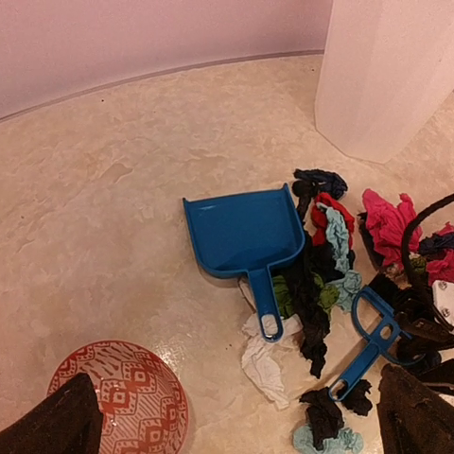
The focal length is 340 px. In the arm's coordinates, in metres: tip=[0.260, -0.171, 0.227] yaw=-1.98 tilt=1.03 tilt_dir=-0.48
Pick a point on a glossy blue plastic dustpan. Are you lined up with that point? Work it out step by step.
Glossy blue plastic dustpan: pixel (247, 234)
Spot straight below the gripper: (211, 410)
Error right in the picture: about 0.037 m
Error up in the picture: about 0.188 m
Picture right, in the arm's axes = (cos(yaw), sin(yaw)) = (cos(-1.98), sin(-1.98)) = (-0.398, -0.917)
Picture up, in the arm's axes = (-sin(yaw), cos(yaw)) = (0.917, -0.398)
Move = error right * picture right + error up * picture up = 0.037 * (-0.398, -0.917) + 0.188 * (0.917, -0.398) = (0.158, -0.109) m
New position = tip + move = (0.260, -0.171) + (0.158, -0.109) = (0.418, -0.280) m
Length of the move = sqrt(0.158^2 + (-0.109)^2) = 0.192 m
Lined up (within 0.02 m)? 0.192 >= 0.02, so no
